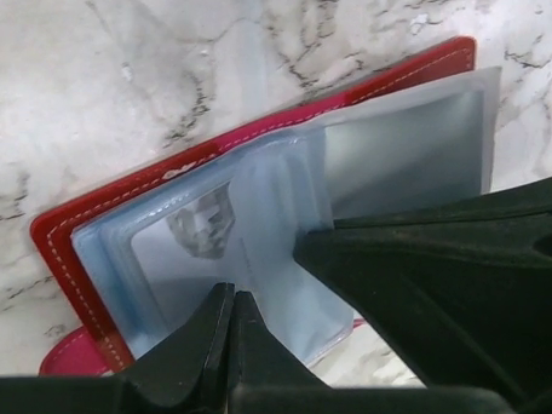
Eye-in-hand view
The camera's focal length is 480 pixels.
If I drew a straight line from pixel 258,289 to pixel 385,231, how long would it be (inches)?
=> Roughly 1.8 in in a straight line.
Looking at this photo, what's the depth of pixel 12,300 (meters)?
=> The camera is 0.130 m from pixel 12,300.
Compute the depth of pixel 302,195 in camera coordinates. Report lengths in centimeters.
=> Approximately 15.9 cm.
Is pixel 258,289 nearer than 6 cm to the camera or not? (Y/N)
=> N
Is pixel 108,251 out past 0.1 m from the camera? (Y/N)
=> Y
